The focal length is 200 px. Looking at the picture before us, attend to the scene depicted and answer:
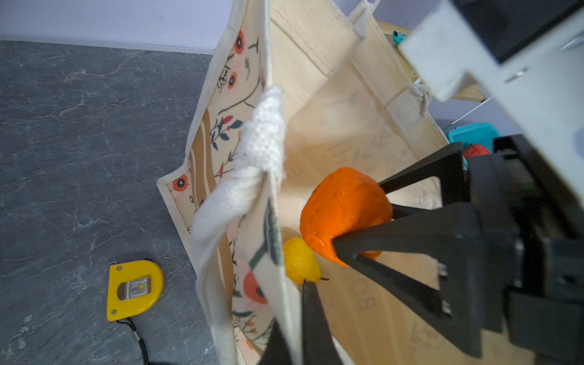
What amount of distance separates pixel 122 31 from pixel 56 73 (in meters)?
0.135

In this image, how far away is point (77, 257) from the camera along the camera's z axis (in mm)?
255

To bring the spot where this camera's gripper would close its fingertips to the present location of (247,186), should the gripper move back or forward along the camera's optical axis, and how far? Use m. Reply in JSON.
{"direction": "back", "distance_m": 0.019}

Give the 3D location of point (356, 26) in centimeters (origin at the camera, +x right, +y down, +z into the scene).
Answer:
(4.5, -10.6, 15.2)

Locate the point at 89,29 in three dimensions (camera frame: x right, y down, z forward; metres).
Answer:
(-0.376, -0.257, 0.376)

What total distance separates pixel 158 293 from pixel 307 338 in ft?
0.887

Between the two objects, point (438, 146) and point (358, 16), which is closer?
point (358, 16)

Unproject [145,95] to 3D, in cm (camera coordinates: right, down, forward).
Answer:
(-27.3, -14.4, 37.3)

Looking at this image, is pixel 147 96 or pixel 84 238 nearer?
pixel 84 238

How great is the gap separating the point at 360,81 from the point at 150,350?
365 mm

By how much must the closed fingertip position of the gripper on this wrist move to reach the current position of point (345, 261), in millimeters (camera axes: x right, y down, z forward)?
(33, -2, 38)

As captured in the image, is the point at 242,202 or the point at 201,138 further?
the point at 201,138

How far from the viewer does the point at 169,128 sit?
36.4 cm

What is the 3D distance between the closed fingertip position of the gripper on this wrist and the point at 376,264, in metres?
0.058

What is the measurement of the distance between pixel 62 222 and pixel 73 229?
0.016 m

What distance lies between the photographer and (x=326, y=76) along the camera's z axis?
0.535ft

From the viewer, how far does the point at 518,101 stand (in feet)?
0.230

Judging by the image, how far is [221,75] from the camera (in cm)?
13.7

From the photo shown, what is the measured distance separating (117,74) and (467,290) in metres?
0.532

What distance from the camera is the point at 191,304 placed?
10.78 inches

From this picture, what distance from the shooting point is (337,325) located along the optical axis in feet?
0.898

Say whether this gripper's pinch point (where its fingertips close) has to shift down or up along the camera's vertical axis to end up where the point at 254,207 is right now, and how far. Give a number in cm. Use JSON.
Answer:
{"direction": "up", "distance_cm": 4.1}

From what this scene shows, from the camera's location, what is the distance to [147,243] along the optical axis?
0.936ft

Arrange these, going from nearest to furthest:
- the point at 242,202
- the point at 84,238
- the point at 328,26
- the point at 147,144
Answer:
the point at 242,202 < the point at 328,26 < the point at 84,238 < the point at 147,144

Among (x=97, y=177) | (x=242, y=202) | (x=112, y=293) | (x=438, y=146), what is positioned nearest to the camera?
(x=242, y=202)

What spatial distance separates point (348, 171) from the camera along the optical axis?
0.145 m

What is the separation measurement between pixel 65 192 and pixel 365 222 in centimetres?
38.5
